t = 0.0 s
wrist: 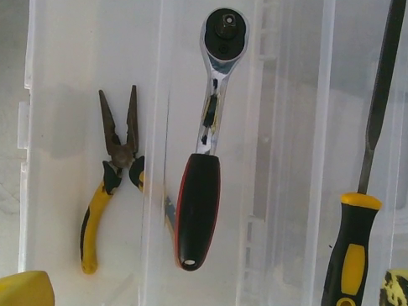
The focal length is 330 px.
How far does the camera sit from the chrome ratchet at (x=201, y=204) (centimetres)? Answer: roughly 18.6 cm
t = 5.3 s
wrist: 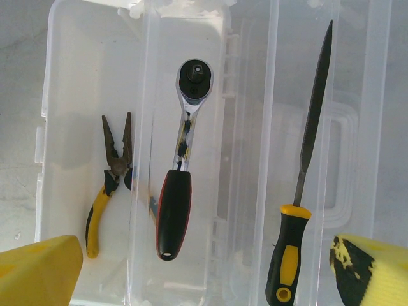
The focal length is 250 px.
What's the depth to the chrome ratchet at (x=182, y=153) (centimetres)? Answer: roughly 18.7 cm
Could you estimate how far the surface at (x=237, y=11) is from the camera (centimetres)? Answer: roughly 26.6 cm
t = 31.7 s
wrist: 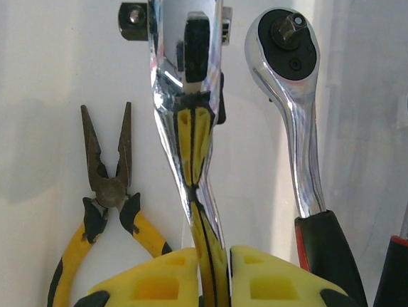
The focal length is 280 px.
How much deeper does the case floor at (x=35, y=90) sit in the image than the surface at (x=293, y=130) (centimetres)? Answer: roughly 4.4 cm
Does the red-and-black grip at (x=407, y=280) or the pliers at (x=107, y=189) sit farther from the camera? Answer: the pliers
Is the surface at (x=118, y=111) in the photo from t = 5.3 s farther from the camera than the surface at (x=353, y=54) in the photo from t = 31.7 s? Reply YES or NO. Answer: YES
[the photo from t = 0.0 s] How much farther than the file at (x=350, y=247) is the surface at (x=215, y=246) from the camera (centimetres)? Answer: roughly 13.1 cm
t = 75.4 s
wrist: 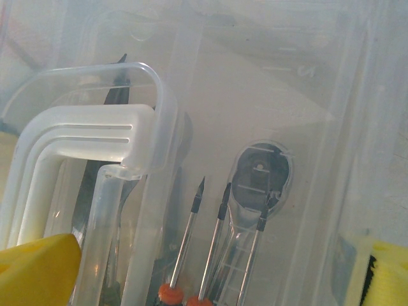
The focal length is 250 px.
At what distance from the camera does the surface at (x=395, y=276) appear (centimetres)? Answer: roughly 6.9 cm
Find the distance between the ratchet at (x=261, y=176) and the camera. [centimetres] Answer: roughly 17.5 cm
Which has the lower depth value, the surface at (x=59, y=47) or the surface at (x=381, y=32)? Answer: the surface at (x=381, y=32)
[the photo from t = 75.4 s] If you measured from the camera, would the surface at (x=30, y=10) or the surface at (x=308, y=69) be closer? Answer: the surface at (x=308, y=69)
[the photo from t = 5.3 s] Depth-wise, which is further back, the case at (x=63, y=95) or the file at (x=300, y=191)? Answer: the case
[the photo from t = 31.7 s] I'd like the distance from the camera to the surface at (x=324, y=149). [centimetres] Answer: roughly 19.5 cm
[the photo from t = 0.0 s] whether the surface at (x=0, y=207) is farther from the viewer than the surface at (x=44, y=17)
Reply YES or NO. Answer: YES
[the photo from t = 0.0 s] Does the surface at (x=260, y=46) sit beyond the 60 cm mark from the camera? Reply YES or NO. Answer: NO
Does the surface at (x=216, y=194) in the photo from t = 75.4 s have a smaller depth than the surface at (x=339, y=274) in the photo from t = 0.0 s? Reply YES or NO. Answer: NO
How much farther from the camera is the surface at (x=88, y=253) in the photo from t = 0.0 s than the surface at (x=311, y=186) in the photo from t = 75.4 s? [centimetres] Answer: 11.8 cm
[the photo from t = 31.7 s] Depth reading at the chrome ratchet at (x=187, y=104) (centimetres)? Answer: roughly 6.3 cm
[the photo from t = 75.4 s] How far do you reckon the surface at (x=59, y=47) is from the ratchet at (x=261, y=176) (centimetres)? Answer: roughly 23.2 cm
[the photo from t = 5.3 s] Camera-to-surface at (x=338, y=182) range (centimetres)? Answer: roughly 25.5 cm
